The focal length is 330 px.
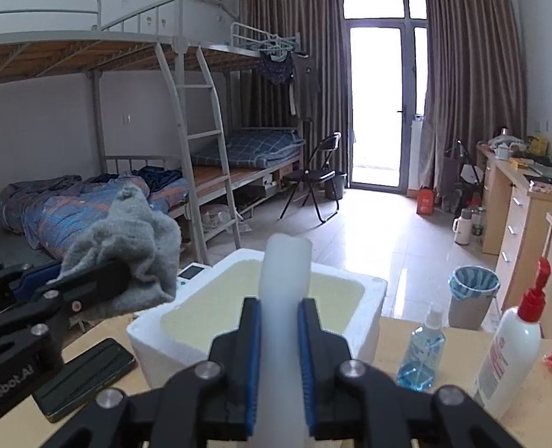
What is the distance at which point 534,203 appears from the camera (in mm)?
1144

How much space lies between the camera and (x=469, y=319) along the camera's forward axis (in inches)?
53.36

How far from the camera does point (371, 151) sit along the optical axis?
3587 millimetres

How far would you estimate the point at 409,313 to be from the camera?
63.12 inches

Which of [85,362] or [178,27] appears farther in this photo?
[178,27]

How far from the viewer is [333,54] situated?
10.545ft

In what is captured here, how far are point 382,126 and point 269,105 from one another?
1368 mm

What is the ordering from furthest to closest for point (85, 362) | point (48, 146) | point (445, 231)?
point (445, 231) → point (48, 146) → point (85, 362)

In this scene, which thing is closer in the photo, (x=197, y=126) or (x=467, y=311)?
(x=467, y=311)

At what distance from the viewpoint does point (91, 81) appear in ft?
6.918

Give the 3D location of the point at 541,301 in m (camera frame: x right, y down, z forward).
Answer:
(0.245, 0.071, 0.219)

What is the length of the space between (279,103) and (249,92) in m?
0.452

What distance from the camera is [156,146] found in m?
2.895

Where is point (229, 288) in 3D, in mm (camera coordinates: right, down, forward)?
(-48, 67, 330)

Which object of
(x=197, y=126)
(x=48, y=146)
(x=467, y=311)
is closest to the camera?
(x=467, y=311)

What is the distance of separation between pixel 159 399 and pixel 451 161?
314.6 cm

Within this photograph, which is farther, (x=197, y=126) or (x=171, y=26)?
(x=197, y=126)

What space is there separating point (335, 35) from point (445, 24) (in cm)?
123.7

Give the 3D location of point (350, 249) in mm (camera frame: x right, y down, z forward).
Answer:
(546, 190, 2336)

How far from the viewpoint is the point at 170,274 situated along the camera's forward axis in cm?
16.4

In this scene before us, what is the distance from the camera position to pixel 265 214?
10.028ft

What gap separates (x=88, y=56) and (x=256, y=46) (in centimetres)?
155.4

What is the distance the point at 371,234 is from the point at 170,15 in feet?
9.221
